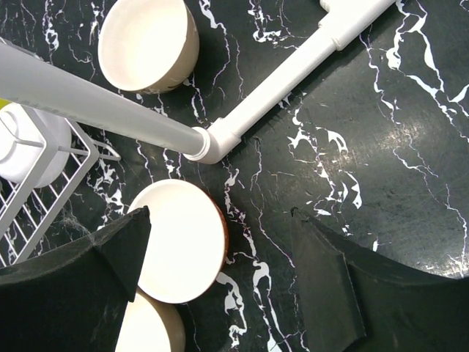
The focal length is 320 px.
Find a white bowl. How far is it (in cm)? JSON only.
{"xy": [187, 243], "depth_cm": 33.3}
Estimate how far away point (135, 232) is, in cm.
12.9
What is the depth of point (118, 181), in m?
0.410
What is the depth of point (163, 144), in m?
0.259
